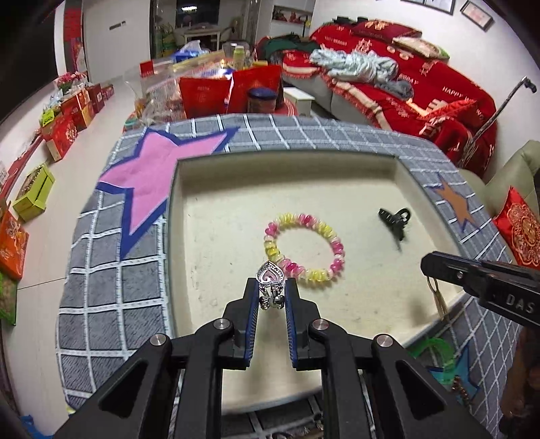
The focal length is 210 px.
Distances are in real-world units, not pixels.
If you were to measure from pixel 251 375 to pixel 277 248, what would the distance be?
10.7 cm

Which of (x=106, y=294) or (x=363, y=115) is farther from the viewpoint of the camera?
(x=363, y=115)

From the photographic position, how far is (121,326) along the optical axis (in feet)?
0.40

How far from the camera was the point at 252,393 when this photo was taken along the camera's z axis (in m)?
0.11

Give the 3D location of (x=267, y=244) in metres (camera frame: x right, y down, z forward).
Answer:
(-0.004, 0.012, 0.175)

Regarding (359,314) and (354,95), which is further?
(354,95)

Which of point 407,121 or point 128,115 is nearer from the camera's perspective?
point 407,121

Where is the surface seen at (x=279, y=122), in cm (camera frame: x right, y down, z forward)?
(1.3, -18.6, 32.0)

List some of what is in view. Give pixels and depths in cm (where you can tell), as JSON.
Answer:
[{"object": "cream tray", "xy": [216, 243], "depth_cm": 17.6}, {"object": "pink-and-yellow bead bracelet", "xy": [305, 252]}, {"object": "silver heart-shaped pendant", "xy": [269, 278], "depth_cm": 13.4}]

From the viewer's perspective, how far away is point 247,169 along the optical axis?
0.21m

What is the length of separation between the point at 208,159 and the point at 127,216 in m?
0.10

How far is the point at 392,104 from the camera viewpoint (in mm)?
908

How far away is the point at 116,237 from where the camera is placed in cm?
16.5

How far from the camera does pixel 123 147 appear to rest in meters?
0.24

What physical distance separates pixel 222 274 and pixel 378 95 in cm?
138.0

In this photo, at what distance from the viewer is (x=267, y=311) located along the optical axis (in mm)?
149

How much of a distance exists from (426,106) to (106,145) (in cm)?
245.5

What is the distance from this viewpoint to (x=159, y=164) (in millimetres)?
228
